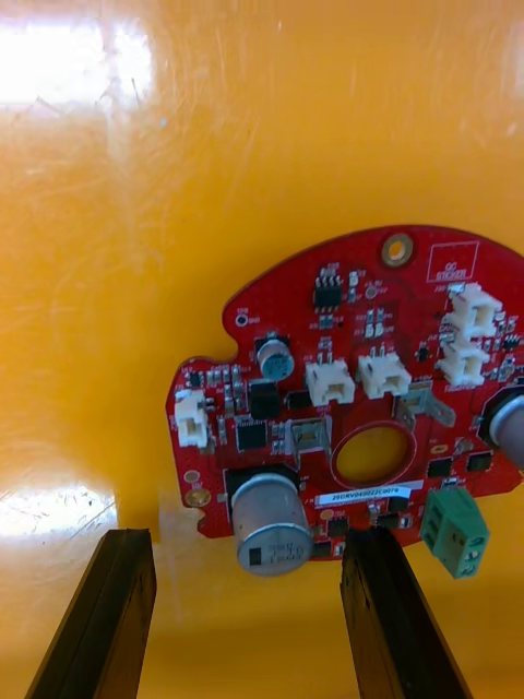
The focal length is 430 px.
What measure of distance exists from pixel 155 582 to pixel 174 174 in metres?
0.10

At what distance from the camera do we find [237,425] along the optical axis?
0.09 meters

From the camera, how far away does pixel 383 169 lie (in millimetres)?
87

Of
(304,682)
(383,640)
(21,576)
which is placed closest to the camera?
(383,640)

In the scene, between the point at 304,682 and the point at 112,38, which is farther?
the point at 304,682

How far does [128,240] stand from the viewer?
0.276ft

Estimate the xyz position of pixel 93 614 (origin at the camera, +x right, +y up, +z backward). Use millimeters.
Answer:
(-29, -51, -78)

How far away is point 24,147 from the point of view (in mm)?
77

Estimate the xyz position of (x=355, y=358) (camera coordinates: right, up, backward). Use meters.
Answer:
(0.021, -0.004, -0.088)

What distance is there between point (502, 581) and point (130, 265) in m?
0.14

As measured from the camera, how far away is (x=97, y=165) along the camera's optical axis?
79 millimetres

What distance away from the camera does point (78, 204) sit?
0.266ft

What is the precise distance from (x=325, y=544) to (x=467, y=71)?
11.4 cm

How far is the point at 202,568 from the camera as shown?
111mm

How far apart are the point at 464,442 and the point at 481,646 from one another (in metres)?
0.09

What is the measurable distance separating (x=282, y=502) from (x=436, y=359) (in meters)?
0.04

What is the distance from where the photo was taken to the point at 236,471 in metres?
0.10

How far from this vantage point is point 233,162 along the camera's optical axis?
8.2cm

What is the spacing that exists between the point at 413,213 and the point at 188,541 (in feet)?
0.31

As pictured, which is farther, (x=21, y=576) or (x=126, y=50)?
(x=21, y=576)

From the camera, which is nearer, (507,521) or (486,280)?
(486,280)

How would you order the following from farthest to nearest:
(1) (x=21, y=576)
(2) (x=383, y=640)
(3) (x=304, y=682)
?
(3) (x=304, y=682), (1) (x=21, y=576), (2) (x=383, y=640)

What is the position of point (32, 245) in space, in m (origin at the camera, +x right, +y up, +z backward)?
(-0.042, 0.018, -0.082)
